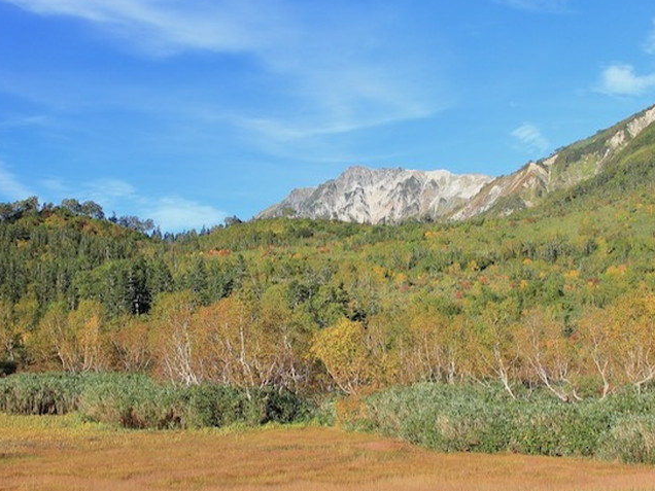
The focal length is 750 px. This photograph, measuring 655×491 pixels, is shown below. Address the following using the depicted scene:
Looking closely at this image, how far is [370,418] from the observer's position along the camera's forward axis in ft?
195

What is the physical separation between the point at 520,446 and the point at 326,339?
36.7 meters

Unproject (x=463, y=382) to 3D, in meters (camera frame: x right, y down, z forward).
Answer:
(14.08, 14.28, 78.91)

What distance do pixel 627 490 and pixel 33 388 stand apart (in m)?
57.7

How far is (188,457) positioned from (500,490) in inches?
742

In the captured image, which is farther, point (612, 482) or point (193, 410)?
point (193, 410)

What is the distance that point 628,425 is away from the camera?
40.0 meters

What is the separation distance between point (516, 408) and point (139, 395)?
101ft

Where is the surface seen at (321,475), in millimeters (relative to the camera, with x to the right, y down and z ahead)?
(-311, 10892, 35944)

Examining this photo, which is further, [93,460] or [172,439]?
[172,439]

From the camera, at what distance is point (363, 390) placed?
230ft

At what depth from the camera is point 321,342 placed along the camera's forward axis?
262 feet

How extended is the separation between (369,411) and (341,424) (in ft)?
13.4

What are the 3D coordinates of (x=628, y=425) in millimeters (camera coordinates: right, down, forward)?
(15640, 9404, 40020)

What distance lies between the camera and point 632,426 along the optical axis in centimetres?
3968

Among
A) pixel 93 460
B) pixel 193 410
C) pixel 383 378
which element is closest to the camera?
pixel 93 460

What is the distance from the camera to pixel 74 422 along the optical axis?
61982 millimetres

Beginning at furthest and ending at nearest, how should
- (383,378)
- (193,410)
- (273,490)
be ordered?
(383,378), (193,410), (273,490)

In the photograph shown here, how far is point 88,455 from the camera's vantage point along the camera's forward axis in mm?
42748

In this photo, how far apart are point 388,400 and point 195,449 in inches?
683

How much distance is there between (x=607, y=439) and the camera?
1598 inches

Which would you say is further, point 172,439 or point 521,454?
point 172,439

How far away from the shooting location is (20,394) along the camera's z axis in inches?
2817
